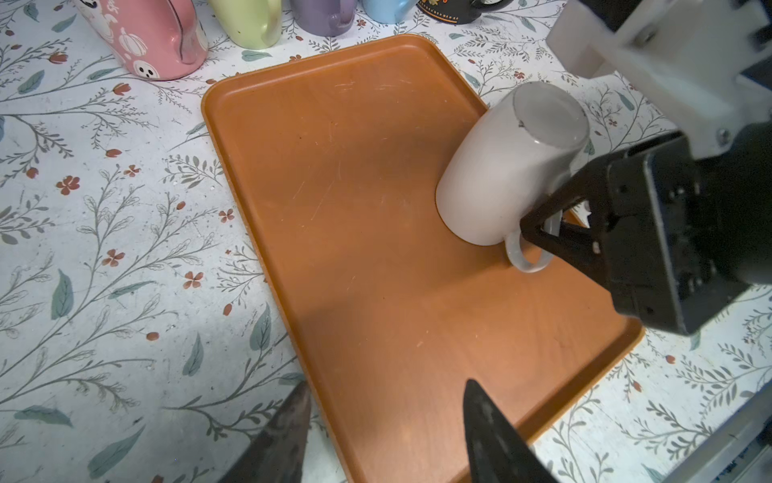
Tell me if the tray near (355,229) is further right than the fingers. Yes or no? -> no
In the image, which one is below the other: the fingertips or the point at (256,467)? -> the point at (256,467)
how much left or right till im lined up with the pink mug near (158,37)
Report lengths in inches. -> 7.9 in to the left
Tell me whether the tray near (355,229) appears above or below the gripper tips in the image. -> above
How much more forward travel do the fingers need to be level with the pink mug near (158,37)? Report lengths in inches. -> 9.2 in
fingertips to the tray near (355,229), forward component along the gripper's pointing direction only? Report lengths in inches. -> 6.1 in
